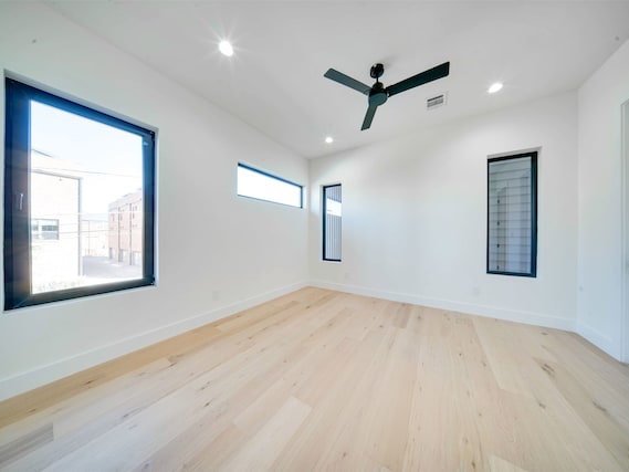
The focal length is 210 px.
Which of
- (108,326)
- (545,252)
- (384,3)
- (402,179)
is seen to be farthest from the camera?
(402,179)

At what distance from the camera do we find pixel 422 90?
7.72 feet

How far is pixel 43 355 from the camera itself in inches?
63.1

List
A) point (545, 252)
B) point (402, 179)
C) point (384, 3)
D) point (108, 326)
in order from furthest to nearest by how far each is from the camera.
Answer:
point (402, 179), point (545, 252), point (108, 326), point (384, 3)

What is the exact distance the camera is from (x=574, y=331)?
7.68ft

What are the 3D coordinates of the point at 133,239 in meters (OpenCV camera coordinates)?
(-1.87, 0.04, 2.20)

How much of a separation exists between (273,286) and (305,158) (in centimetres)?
268

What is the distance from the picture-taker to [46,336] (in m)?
1.62

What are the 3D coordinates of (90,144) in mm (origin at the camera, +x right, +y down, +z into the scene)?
(-2023, -830, 1933)

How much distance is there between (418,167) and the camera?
10.8ft

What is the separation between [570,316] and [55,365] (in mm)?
5062

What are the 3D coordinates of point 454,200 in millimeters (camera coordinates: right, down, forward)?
(2077, -519, 3016)

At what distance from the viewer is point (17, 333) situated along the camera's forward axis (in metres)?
1.51

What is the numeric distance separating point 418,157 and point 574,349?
2.86 m

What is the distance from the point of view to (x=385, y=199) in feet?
11.9

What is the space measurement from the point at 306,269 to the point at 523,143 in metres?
3.86

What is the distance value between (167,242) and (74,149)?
3.44 feet

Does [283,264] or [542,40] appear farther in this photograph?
[283,264]

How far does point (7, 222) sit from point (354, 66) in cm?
308

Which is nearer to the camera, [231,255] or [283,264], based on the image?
[231,255]

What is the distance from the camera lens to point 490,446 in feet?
3.62

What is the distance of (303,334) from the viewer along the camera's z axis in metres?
2.36
